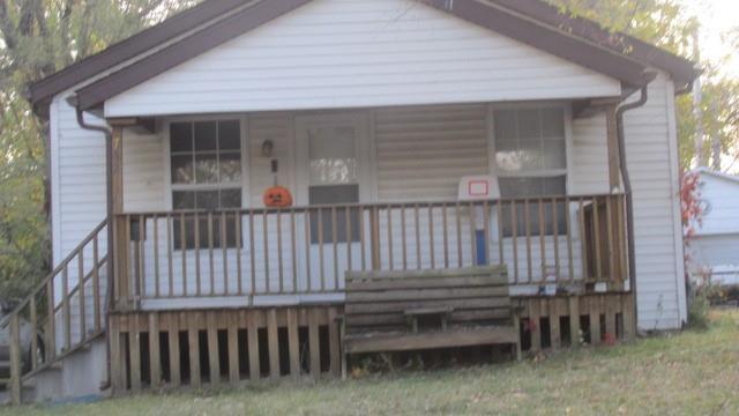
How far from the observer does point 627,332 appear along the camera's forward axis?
9.65 meters

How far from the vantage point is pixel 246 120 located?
1151cm

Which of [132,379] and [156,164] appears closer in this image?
[132,379]

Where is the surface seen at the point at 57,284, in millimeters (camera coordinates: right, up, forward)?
(-3845, -945, 11758)

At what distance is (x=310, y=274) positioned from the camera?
32.9ft

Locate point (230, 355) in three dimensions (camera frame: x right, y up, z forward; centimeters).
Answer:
(-139, -147, 952)

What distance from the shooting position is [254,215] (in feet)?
34.6

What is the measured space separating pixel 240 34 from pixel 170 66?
79 cm

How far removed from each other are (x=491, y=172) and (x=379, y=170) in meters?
1.33

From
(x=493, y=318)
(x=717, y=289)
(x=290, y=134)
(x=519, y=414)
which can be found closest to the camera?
(x=519, y=414)

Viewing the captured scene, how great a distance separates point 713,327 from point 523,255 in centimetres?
238

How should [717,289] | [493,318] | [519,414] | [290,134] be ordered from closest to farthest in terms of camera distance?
[519,414], [493,318], [290,134], [717,289]

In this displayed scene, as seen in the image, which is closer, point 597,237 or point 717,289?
point 597,237

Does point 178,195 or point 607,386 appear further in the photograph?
point 178,195

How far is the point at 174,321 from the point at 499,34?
14.5ft

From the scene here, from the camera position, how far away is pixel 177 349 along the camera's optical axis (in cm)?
960

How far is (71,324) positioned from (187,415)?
160 inches

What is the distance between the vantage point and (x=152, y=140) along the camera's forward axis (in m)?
11.5

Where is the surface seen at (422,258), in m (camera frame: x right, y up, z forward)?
(0.62, -0.59, 11.28)

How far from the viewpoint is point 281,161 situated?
11.5 metres

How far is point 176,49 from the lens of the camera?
9.68 m

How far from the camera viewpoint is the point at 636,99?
11.0 meters

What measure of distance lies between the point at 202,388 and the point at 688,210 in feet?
20.6
